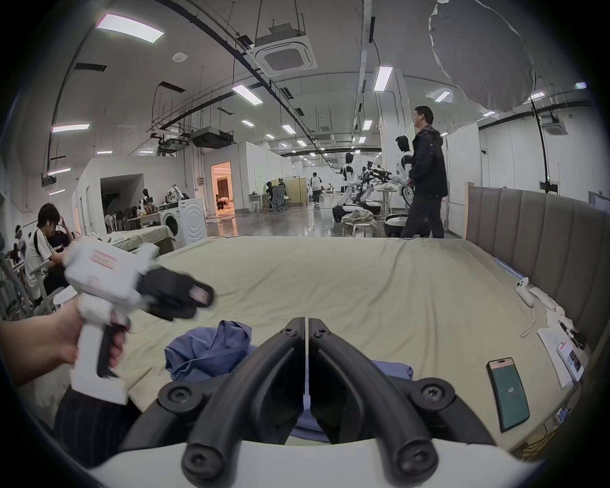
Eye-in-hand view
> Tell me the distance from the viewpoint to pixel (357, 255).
Roughly 79.2 cm from the viewpoint.
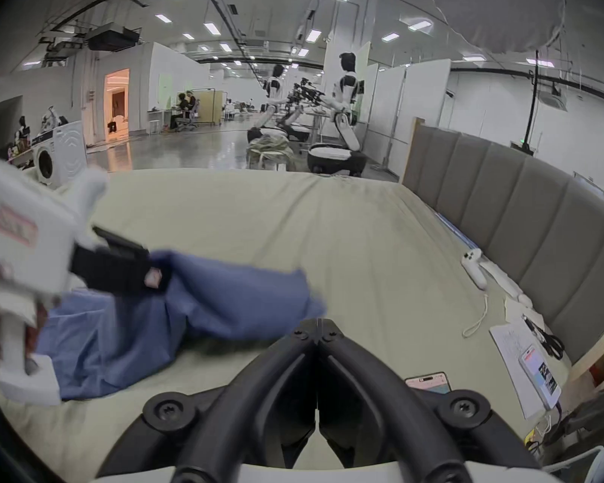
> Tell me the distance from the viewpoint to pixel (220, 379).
Roughly 22.6 cm from the viewpoint.
